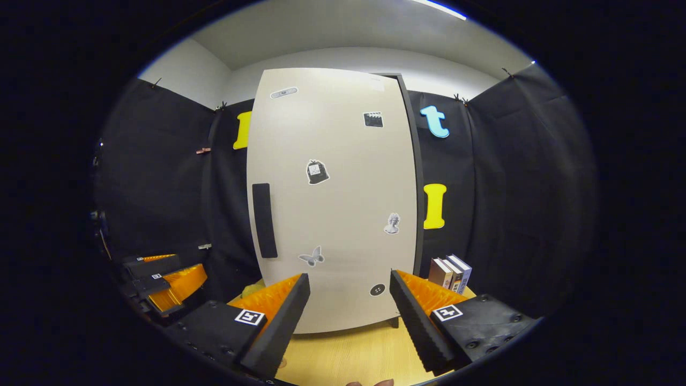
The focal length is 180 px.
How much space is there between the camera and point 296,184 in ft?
0.97

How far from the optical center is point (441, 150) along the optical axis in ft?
2.92

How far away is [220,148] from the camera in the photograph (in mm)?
771

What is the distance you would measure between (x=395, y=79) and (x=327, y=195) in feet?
1.30

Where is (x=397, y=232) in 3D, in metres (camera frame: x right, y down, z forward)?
(0.115, 0.087, 0.351)

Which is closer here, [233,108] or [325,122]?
[325,122]

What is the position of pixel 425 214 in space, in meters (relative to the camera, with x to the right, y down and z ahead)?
(0.472, 0.112, 0.918)

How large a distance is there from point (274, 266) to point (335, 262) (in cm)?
12.1

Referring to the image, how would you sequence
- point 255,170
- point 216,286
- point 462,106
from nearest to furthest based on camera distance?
point 255,170
point 216,286
point 462,106

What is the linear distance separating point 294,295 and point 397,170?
0.32m

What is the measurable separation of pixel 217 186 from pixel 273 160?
2.386ft

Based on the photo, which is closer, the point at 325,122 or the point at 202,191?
the point at 325,122

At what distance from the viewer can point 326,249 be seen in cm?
31.6

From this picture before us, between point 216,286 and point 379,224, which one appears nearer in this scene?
point 379,224

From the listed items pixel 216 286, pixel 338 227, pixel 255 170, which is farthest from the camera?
pixel 216 286

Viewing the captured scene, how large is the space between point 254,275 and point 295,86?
1.01 meters

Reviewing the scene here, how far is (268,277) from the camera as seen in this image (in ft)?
0.95

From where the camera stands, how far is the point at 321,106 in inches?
11.80

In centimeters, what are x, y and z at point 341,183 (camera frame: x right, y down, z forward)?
(-0.6, -3.0, 31.7)

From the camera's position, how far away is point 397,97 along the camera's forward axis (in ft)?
1.13

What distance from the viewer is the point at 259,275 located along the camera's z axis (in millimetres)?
806

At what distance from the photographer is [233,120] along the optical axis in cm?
78.9

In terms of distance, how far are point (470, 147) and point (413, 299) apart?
1204mm
